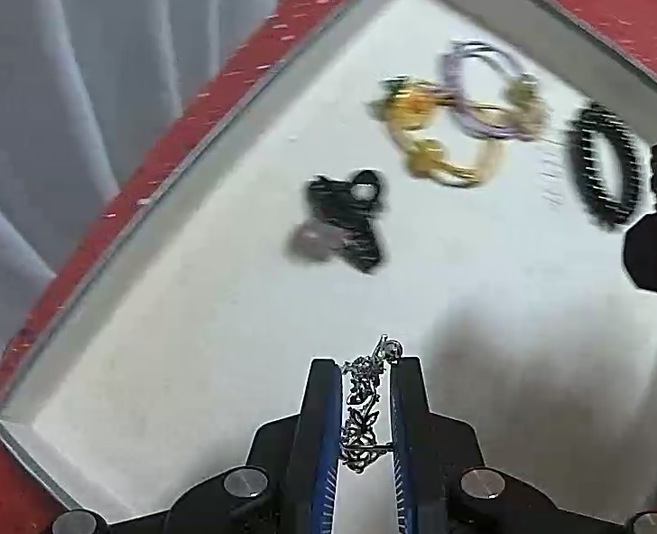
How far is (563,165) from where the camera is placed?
0.801 feet

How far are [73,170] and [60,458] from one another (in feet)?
1.155

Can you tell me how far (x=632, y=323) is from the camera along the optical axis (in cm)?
22.3

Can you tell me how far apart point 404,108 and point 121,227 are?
0.423 feet

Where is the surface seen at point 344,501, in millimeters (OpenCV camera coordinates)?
(5, 83, 185)

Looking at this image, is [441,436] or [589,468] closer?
[441,436]

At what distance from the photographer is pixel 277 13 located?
0.258m

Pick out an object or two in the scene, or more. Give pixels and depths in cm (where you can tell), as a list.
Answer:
- white tray (181, 193): 19.3 cm
- thin silver chain (364, 415)

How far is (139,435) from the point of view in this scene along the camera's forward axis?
184 mm

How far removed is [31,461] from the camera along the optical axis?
0.485 ft

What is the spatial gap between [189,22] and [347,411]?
47.6 centimetres

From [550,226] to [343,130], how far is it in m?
0.101

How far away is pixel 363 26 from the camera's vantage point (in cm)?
25.1

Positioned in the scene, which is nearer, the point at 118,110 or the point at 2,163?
the point at 2,163

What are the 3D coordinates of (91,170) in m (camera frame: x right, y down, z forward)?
(-0.218, -0.085, 0.472)

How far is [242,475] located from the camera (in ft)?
0.262

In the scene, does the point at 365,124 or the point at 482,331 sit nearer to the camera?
the point at 482,331

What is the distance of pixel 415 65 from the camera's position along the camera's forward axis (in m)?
0.253
